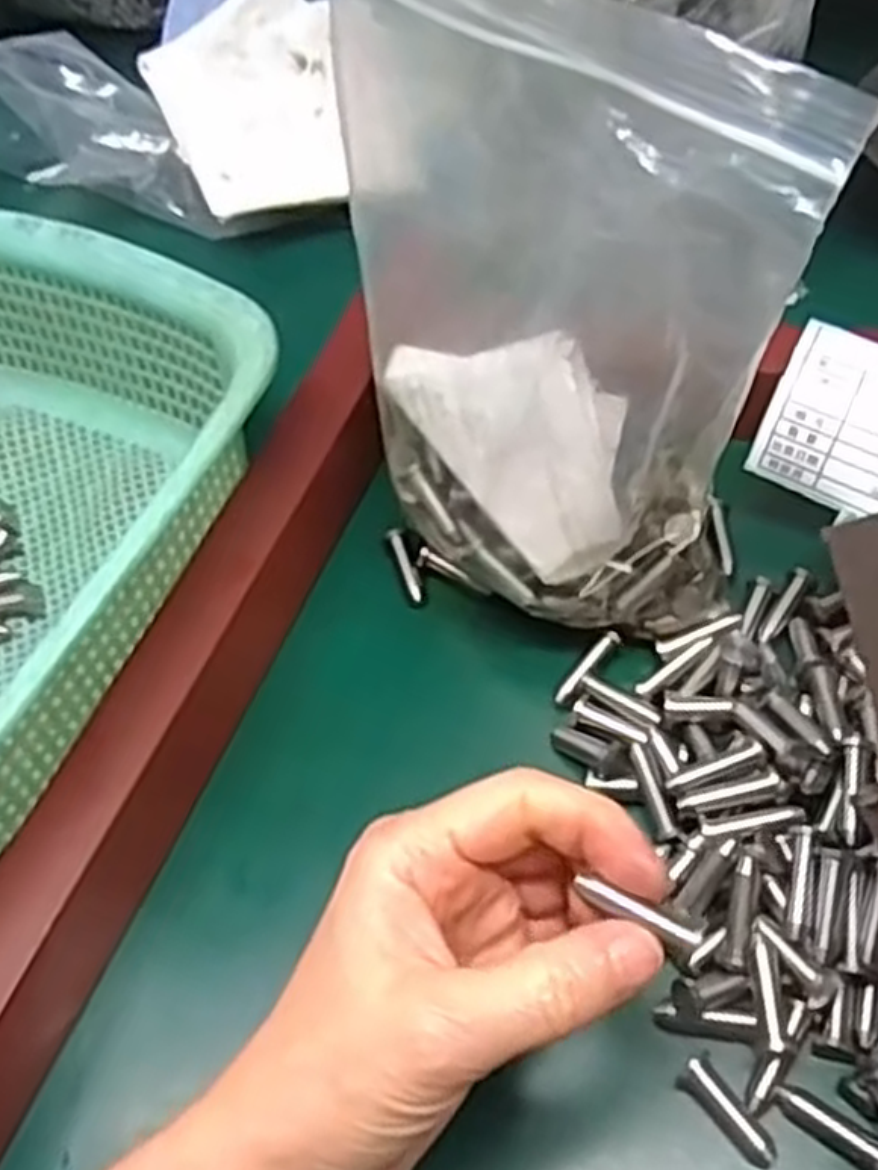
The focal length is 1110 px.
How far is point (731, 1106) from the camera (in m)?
0.285
